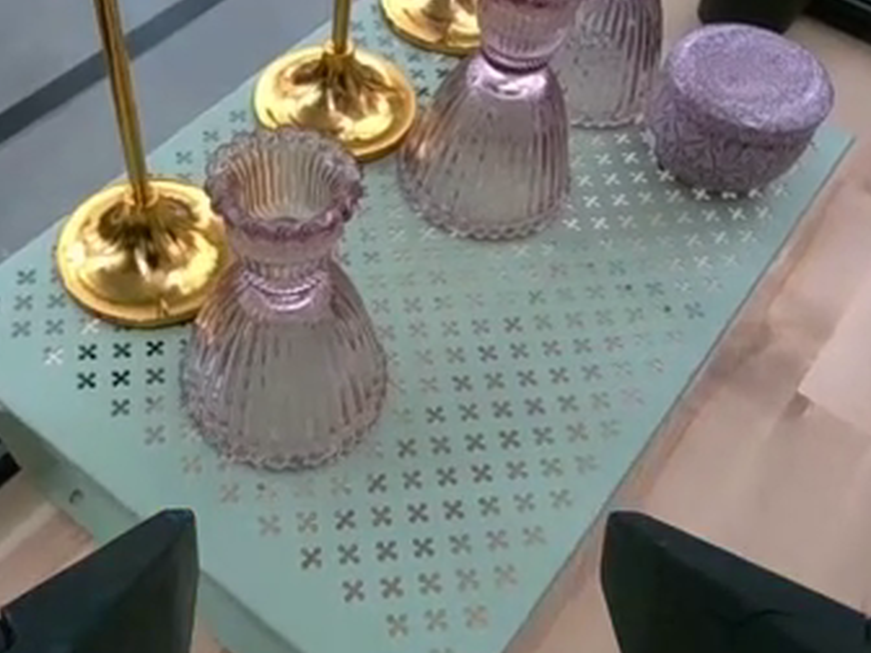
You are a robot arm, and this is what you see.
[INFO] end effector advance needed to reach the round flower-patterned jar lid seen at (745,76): 23.6 cm
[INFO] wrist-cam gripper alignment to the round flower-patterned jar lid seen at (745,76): 14.4 cm to the right and 6.3 cm up
